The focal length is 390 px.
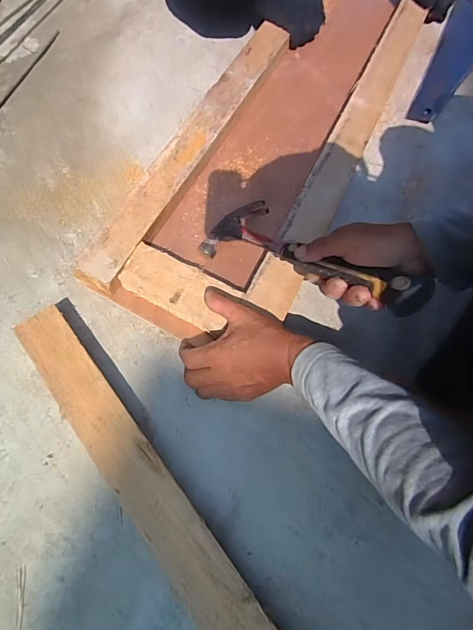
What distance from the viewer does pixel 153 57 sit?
691mm

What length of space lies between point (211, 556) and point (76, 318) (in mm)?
303

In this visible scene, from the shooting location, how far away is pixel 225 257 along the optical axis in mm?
551

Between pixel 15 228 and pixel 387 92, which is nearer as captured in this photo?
pixel 15 228

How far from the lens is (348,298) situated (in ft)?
1.32

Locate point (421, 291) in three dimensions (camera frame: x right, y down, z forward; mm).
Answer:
(156, -25, 366)

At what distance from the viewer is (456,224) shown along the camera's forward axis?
371mm

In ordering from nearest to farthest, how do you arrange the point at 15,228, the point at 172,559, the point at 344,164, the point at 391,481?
the point at 391,481, the point at 172,559, the point at 15,228, the point at 344,164

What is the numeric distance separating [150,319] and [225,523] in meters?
0.24

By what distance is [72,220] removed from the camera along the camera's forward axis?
559mm

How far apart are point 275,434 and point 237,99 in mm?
513

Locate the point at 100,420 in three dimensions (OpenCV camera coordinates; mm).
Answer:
(-150, 111, 421)

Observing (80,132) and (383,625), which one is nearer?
(383,625)

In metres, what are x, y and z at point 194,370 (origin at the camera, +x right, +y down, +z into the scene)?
(-0.052, 0.059, 0.449)

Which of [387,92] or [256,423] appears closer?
[256,423]

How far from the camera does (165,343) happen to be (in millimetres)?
504

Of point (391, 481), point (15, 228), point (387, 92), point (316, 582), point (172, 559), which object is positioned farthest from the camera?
point (387, 92)

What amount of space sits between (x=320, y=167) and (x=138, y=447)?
453mm

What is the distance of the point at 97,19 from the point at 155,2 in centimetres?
14.1

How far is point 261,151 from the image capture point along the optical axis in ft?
2.08

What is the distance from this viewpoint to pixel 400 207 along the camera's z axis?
0.64m

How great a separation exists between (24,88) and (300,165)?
1.705 ft

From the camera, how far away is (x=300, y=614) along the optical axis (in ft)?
1.42
